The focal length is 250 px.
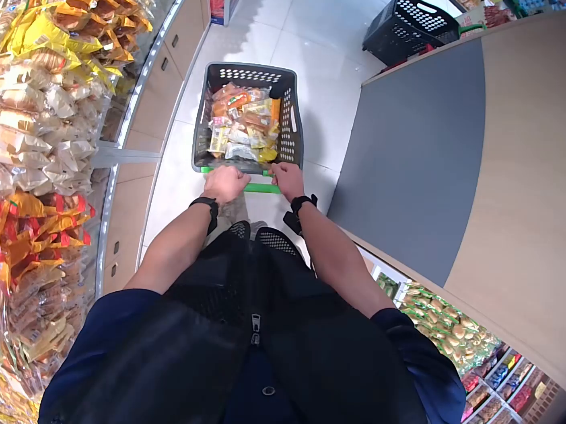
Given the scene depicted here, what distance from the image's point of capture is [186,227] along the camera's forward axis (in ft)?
1.252

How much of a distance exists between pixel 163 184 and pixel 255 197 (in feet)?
1.792

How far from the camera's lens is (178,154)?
1.234 meters

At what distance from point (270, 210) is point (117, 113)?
106.3 cm

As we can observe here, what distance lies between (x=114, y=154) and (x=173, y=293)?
25.05 inches

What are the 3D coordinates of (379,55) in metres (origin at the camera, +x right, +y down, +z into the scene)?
(0.721, -1.073, 1.394)

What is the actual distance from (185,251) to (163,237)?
0.129 ft

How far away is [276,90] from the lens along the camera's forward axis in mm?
1057

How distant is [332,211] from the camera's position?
1.527 m

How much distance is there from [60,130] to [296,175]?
1.855ft

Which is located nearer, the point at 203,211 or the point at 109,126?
the point at 203,211

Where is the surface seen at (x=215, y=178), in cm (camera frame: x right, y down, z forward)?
(-15.8, -7.8, 56.7)

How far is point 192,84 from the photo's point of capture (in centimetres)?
119.6

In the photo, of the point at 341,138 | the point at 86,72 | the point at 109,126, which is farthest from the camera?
the point at 341,138

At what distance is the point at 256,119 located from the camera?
3.366ft

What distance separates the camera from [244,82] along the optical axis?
40.11 inches

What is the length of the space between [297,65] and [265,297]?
145.8cm

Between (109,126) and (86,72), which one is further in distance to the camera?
(109,126)

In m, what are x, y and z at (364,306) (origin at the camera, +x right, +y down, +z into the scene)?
(0.108, 0.121, 0.293)

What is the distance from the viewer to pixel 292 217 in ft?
1.990

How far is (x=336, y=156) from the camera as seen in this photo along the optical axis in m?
1.489

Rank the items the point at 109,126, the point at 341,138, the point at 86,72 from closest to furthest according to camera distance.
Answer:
the point at 86,72 < the point at 109,126 < the point at 341,138
